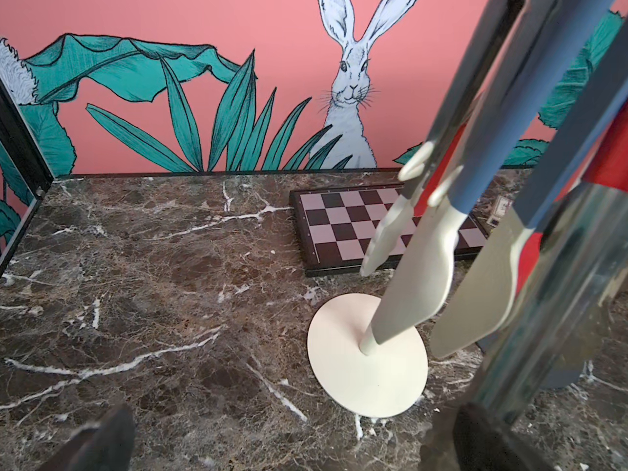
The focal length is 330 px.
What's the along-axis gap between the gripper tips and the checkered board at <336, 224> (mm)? approx. 370 mm
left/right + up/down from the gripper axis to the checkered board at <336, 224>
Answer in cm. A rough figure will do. 7 cm to the right, 12 cm down
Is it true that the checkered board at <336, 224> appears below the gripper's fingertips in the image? no
